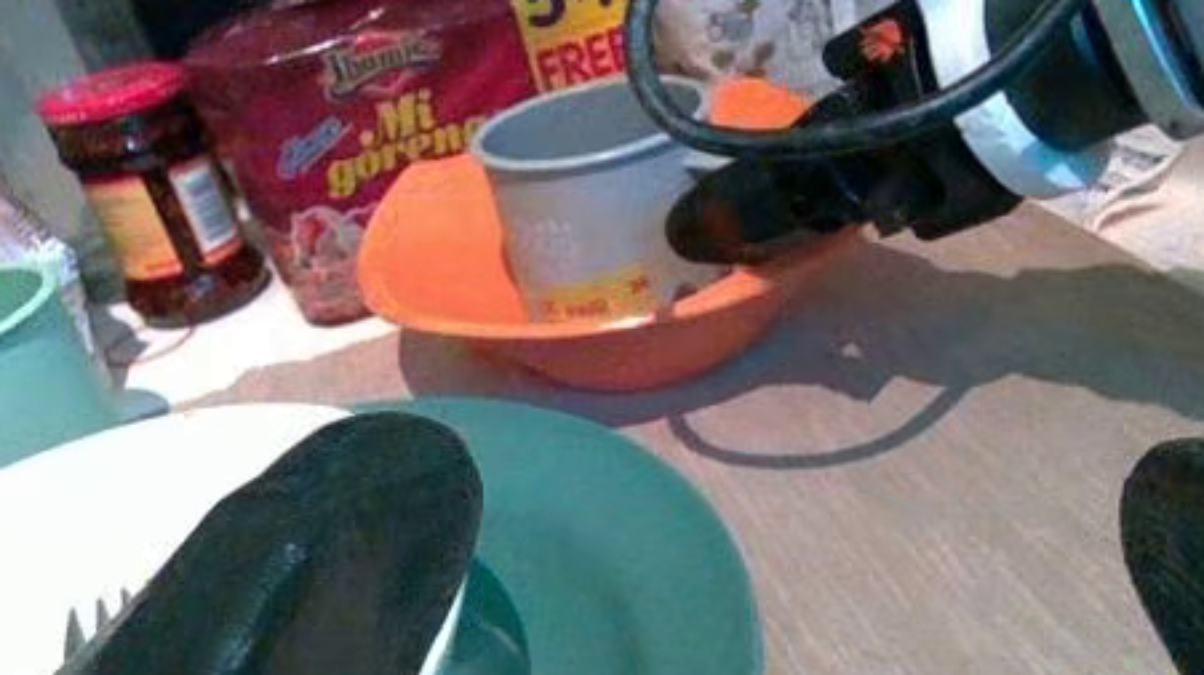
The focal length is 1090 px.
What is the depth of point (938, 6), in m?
0.243
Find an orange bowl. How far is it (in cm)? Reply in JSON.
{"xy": [433, 262], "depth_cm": 38.1}
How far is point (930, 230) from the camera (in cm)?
27.8
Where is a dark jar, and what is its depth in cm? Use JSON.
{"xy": [124, 124], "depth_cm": 43.4}
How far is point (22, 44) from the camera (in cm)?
46.0
